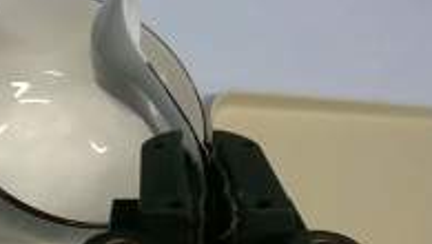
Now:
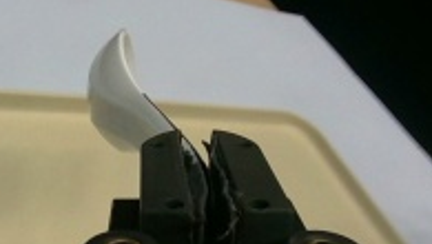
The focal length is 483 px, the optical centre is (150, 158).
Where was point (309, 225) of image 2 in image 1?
out of view
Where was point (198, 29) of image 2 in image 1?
[383, 19]
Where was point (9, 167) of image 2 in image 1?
[302, 163]
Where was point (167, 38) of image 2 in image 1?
[365, 30]
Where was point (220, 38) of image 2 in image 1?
[400, 28]
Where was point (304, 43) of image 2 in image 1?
out of view
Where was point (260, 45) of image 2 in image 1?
[429, 34]
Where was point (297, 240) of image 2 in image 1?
on the gripper
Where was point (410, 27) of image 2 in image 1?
out of view
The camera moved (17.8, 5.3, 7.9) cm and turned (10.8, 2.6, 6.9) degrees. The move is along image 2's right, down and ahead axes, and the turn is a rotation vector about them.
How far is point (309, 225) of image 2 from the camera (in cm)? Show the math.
Match in image 1: out of view, so can't triangulate
Depth ≈ 35.9 cm
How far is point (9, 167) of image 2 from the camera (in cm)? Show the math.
Match in image 1: (302, 163)
Lens distortion: small
With the camera's turn undone = (302, 163) rotated by (-10.8, -2.6, -6.9) degrees = (285, 237)
Disparity in x = 285 − 9 = 276 px
Pixels from centre = 285 − 150 = 135 px
Depth = (focal length × move right − pixels from centre × move ahead) ÷ disparity = (483 × 17.8 − 135 × 7.9) ÷ 276 = (8597.4 − 1066.5) ÷ 276 = 7530.9 ÷ 276 = 27.3 cm
